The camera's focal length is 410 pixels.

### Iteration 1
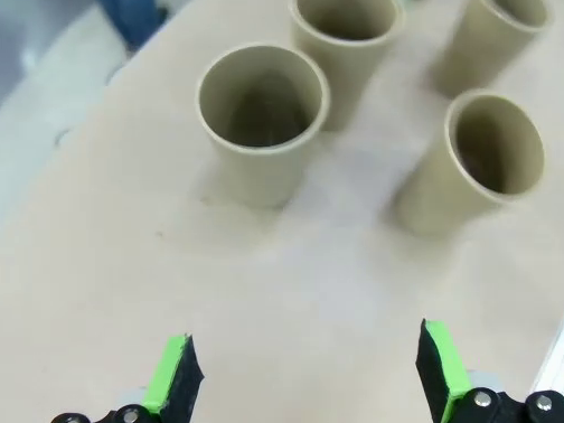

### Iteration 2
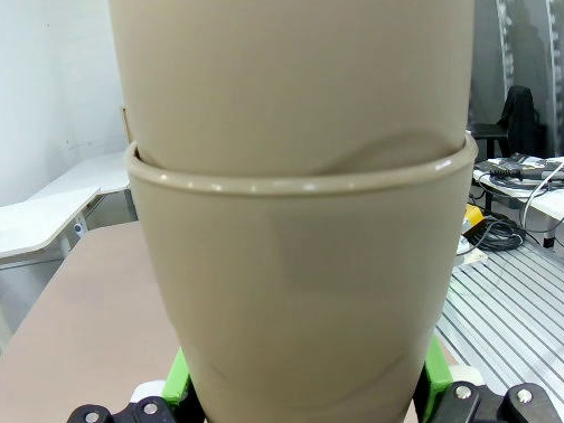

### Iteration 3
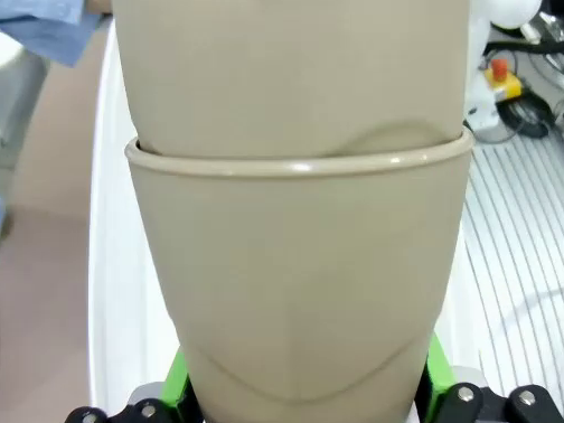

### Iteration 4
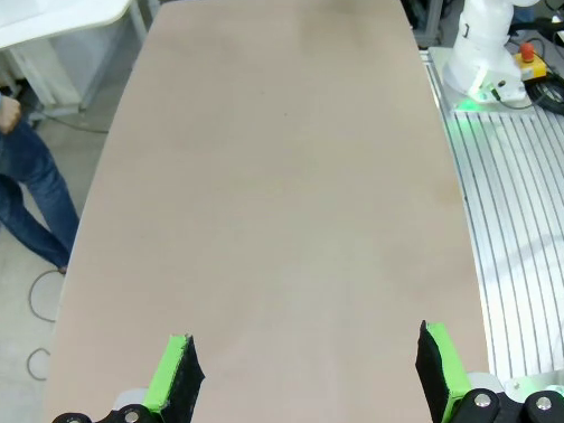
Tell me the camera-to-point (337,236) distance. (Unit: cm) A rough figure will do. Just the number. 57
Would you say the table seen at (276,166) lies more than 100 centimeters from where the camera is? no
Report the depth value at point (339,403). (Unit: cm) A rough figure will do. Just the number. 45
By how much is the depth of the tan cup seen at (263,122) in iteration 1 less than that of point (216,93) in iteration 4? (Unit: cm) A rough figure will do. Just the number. 36
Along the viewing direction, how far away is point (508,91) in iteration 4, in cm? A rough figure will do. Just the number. 86
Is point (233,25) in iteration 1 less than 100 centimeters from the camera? yes
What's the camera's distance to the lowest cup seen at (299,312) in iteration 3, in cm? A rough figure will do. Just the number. 7
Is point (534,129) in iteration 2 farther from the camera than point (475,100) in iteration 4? yes
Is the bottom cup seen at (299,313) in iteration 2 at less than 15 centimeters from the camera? yes
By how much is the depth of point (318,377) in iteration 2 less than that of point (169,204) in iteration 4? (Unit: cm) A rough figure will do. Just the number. 53
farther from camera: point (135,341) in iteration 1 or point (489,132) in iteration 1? point (135,341) in iteration 1
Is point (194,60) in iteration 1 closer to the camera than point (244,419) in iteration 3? no
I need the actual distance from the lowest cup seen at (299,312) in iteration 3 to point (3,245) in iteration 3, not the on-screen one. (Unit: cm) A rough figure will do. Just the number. 59
